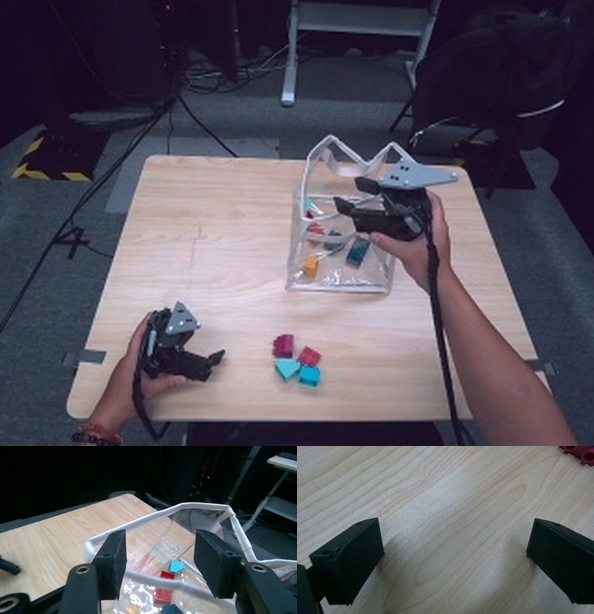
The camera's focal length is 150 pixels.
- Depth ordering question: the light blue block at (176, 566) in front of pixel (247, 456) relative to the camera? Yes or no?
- Yes.
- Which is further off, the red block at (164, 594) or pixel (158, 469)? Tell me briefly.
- Pixel (158, 469), by depth.
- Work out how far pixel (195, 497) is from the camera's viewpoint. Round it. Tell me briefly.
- Somewhere near 6 feet.
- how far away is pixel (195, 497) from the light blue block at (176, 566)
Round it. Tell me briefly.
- My estimate is 6 feet.
